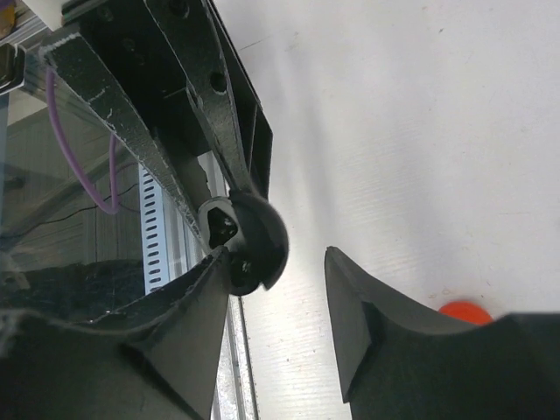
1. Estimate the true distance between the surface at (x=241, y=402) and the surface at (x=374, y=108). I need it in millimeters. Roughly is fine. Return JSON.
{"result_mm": 338}
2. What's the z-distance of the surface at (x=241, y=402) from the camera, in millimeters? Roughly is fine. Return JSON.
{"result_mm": 347}
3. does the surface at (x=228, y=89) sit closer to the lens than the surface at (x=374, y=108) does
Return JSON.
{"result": true}
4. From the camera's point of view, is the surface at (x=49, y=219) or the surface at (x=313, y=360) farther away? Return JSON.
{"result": "surface at (x=49, y=219)"}
